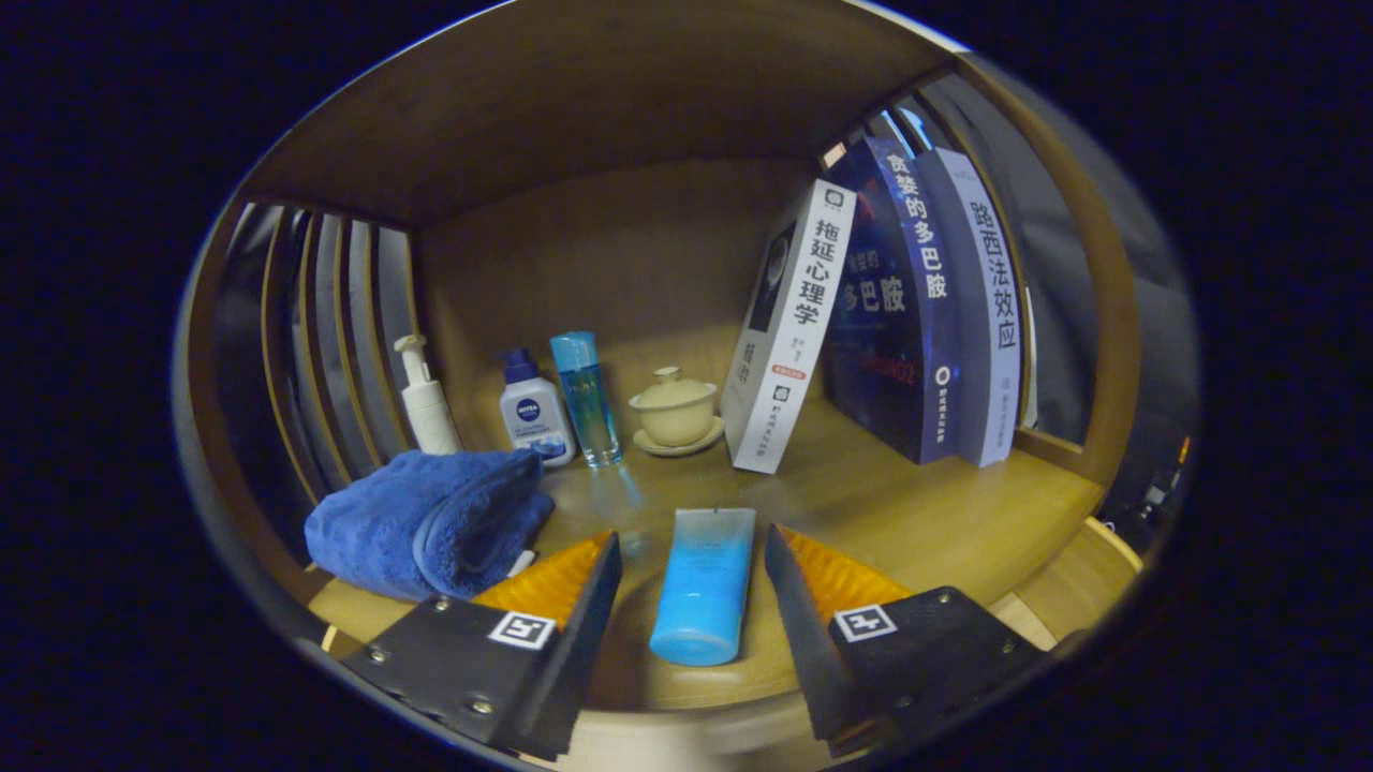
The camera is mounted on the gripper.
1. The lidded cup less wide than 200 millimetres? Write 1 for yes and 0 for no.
1
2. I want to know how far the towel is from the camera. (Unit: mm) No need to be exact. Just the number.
121
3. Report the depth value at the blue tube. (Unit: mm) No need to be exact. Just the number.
113
